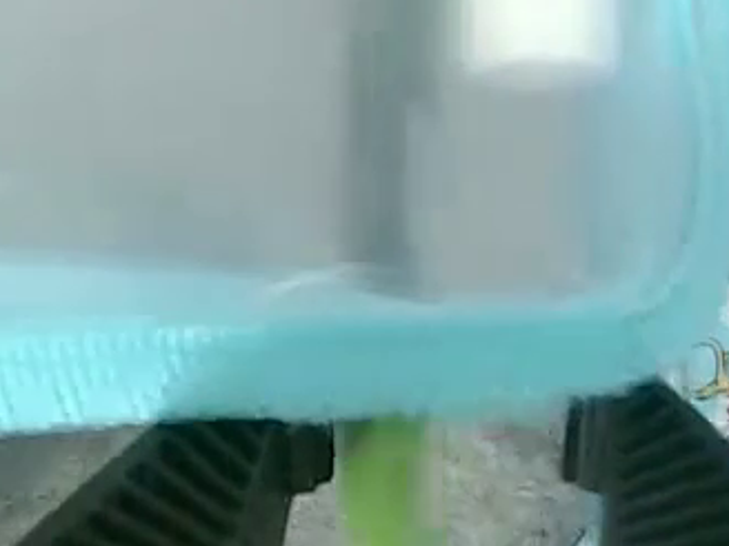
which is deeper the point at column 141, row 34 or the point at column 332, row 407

point at column 141, row 34

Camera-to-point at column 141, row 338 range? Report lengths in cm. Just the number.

11.1

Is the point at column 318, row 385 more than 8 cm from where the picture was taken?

yep

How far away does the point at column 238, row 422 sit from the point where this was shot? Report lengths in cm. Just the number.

11.3

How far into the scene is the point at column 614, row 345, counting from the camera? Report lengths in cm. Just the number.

12.0

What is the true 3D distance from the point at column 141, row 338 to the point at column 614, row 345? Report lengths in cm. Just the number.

5.5

